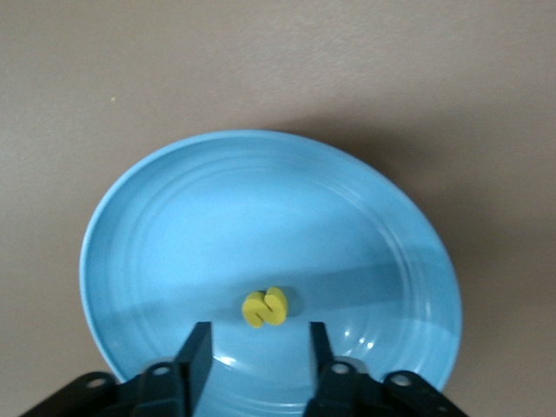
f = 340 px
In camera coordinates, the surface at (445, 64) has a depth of 14 centimetres.
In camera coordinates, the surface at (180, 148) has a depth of 15 centimetres.
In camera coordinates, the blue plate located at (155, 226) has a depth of 18 centimetres.
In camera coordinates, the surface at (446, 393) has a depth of 20 centimetres.
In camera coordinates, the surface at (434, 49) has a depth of 14 centimetres.
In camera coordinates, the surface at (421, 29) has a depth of 14 centimetres.
